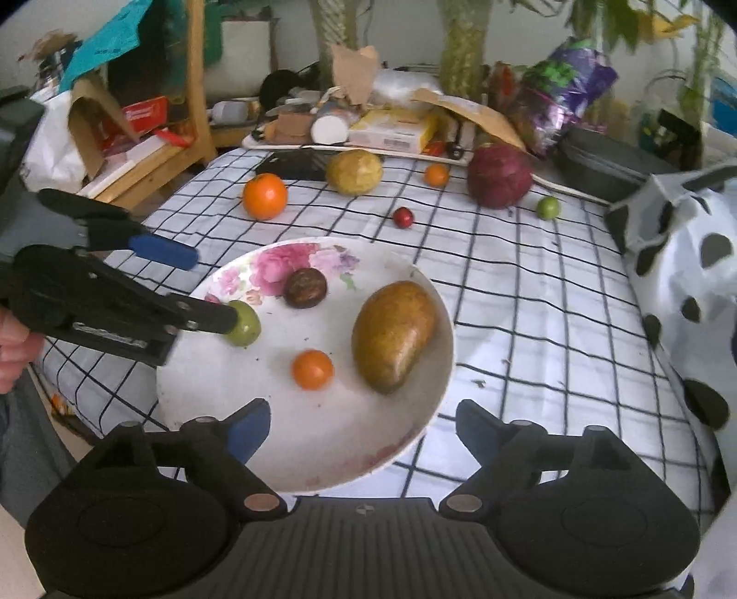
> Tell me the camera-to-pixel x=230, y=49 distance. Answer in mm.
About 719 mm.
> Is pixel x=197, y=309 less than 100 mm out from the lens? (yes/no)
No
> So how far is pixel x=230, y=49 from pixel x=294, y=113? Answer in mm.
Close to 627 mm.
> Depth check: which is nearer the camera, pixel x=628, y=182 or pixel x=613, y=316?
The nearer one is pixel x=613, y=316.
